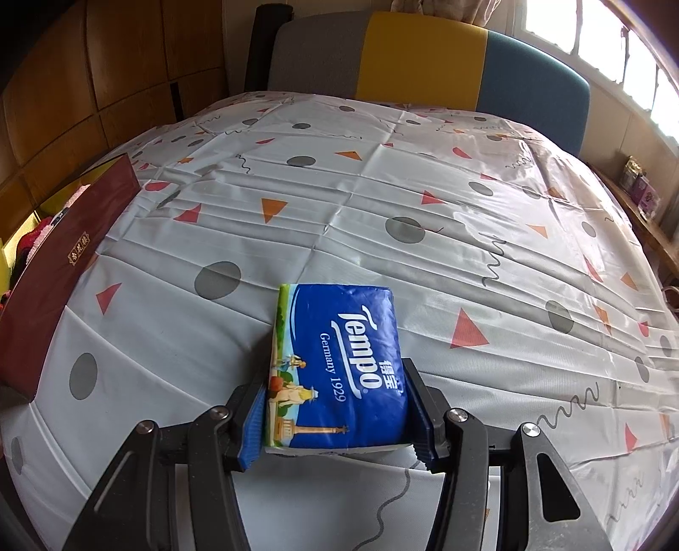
> How far back from the lens is the spot at column 400, row 141? Use centimetres. Tell me briefly.
34.1 cm from the camera.
> Which one is closer up, the spot at column 318, row 441 or the spot at column 360, row 95? Tell me briefly.
The spot at column 318, row 441 is closer.
> What is the depth value of the spot at column 266, row 163? Use centimetres. Tell me briefly.
It's about 24.8 cm away.
> Depth comparison between the spot at column 346, row 337 and the spot at column 319, row 183: which is farther? Tell me briefly.
The spot at column 319, row 183, I'd say.
